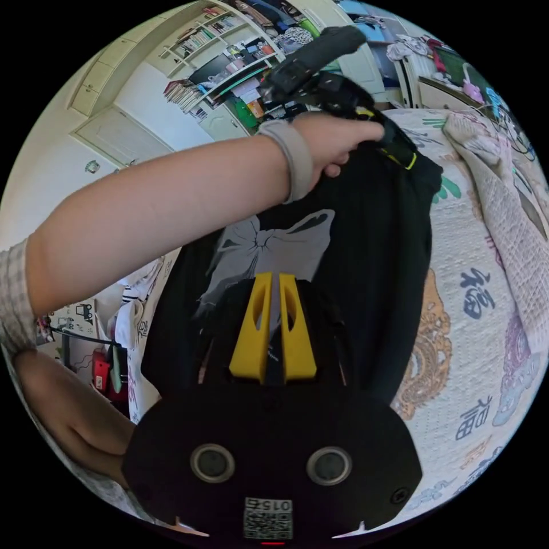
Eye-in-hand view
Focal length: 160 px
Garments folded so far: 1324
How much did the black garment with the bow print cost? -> I can't tell what it cost from a photo.
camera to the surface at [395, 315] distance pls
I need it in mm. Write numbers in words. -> One hundred thirty-eight millimetres
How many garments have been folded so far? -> So far, 1324 garments have been folded.
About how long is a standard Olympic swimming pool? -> 50 metres
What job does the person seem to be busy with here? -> Handling or folding clothing on a bed
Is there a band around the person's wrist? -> Yes, the person is wearing a pale band on the wrist.
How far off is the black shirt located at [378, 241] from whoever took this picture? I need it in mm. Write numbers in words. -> One hundred seventy-one millimetres
